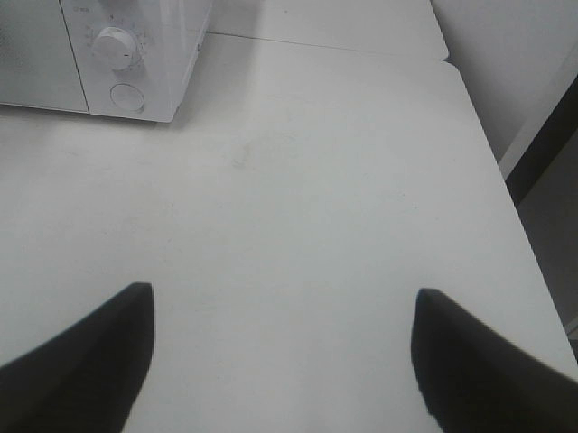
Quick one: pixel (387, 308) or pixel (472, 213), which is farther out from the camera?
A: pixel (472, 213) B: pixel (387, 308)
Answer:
A
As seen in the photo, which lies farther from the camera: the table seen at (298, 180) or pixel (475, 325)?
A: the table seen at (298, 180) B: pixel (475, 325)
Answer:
A
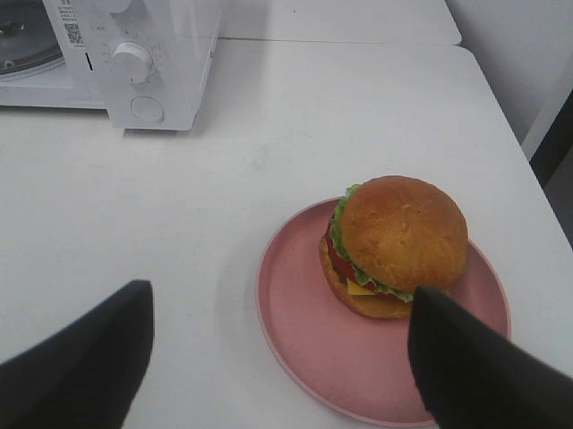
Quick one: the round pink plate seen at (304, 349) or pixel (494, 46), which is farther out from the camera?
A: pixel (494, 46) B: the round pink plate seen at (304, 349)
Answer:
A
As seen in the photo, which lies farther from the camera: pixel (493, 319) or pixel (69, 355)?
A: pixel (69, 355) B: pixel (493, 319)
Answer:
B
